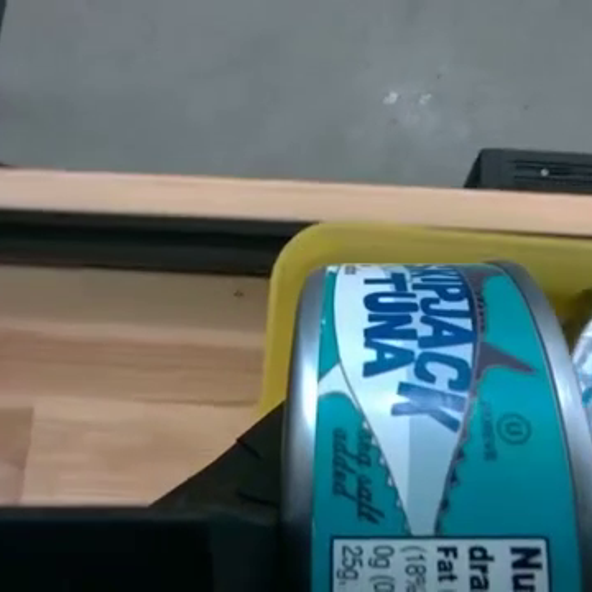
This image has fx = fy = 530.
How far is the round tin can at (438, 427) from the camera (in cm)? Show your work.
Actual size ~ 3.7 cm
Edges: (286, 427), (587, 427)
Size in pixels = 587 - 286 = 301 px
Depth = focal length * actual size / size in pixels = 530 * 3.7 / 301 = 6.5 cm
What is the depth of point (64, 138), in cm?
94.1
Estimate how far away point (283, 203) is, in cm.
22.5
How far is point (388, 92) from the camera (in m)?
0.943
